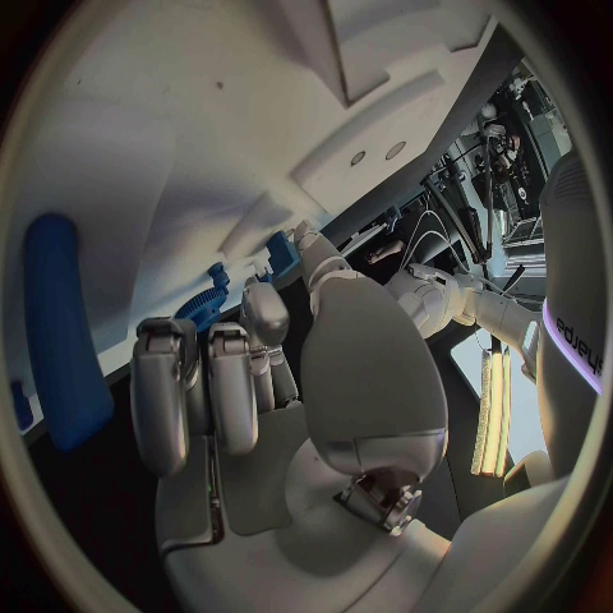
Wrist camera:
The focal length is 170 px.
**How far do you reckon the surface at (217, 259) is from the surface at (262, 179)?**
2.6 in.

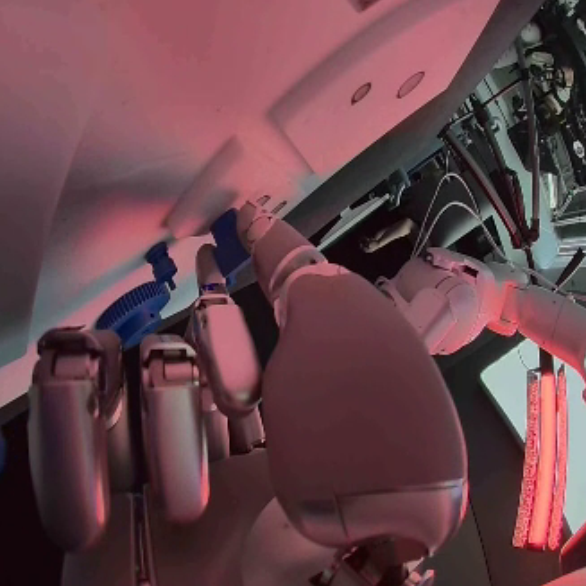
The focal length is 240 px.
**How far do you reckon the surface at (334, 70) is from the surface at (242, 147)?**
1.8 in.

